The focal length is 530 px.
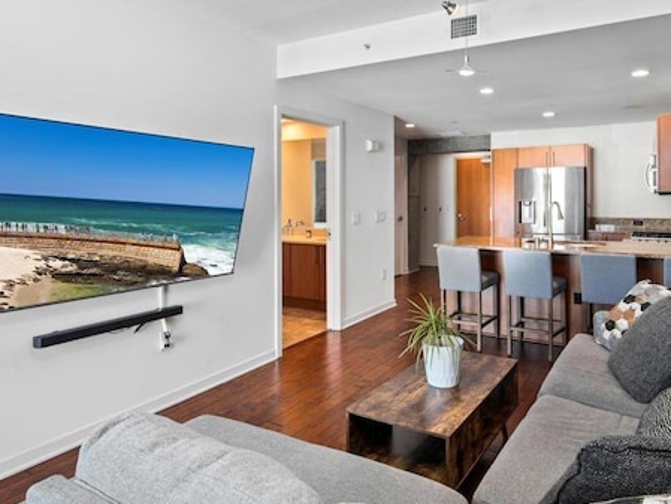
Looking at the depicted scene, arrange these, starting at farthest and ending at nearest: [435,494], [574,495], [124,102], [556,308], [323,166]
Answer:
[323,166] → [556,308] → [124,102] → [435,494] → [574,495]

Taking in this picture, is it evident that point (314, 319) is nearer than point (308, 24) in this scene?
No

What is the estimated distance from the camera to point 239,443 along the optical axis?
1.89m

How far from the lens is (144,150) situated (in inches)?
125

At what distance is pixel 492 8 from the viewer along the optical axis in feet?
10.8

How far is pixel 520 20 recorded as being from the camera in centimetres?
320

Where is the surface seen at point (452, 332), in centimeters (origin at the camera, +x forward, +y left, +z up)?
(256, -57, -39)

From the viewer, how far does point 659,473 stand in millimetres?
1013

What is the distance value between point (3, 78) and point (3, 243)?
0.81 meters

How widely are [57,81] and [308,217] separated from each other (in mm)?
4495

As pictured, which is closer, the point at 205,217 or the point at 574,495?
the point at 574,495

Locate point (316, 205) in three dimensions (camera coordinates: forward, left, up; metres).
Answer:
(7.31, 0.25, 0.62)

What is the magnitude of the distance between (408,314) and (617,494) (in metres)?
5.05

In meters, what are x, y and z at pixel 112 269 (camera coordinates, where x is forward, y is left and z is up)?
(3.13, 1.23, -0.10)

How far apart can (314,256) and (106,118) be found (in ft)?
11.3

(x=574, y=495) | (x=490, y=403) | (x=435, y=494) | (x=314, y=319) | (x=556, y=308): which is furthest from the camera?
(x=314, y=319)

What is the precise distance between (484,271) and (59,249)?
3.56m

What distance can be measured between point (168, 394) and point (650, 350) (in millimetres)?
2903

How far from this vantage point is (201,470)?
100cm

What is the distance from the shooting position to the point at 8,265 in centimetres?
267

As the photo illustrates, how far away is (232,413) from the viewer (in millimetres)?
3465

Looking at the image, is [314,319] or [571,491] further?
[314,319]

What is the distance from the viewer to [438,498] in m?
1.52
